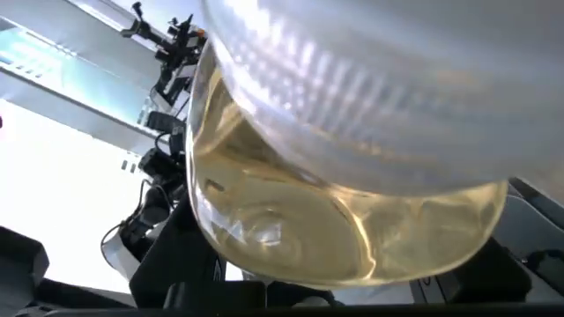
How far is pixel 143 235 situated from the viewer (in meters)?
0.618

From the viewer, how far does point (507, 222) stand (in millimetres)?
926

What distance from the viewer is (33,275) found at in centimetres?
24.1

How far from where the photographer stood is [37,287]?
0.251 meters

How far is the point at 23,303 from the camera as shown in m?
0.246

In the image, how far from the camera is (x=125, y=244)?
23.90 inches

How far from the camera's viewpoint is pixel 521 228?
91.4 cm

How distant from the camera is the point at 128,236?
0.612 m

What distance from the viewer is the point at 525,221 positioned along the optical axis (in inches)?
36.22
